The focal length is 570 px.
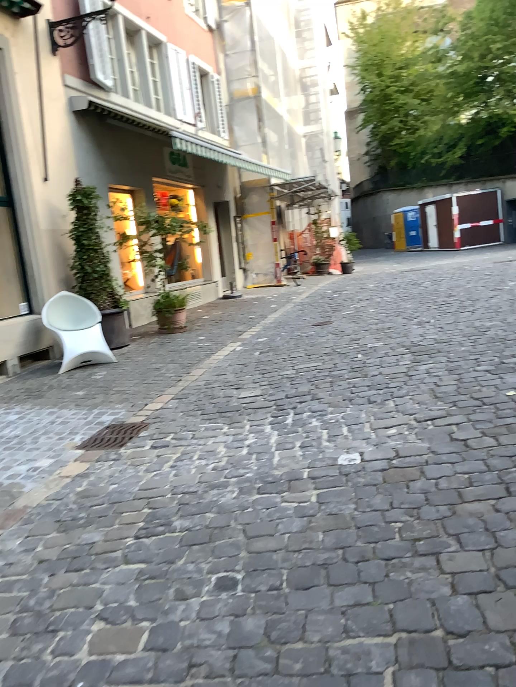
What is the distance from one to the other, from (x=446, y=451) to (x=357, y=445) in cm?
53

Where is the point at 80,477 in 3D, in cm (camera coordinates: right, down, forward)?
(-111, 89, 358)

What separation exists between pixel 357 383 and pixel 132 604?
9.12 feet

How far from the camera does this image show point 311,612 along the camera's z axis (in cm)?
198

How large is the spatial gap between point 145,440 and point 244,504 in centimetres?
151

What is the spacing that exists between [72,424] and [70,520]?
66.4 inches

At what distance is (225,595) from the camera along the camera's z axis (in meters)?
2.15

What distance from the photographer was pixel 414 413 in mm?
3668

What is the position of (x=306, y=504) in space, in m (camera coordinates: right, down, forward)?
(0.24, 0.80, 2.72)

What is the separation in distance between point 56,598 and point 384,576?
1.33 metres

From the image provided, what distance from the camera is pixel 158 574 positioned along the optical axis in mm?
2365

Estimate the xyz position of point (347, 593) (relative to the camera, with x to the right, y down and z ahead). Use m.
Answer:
(0.32, 0.92, 2.03)

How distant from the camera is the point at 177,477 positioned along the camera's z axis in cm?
334

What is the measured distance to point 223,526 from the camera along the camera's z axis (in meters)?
2.66

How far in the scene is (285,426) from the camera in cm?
393

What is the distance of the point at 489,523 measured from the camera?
2.27m

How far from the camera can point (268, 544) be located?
95.9 inches
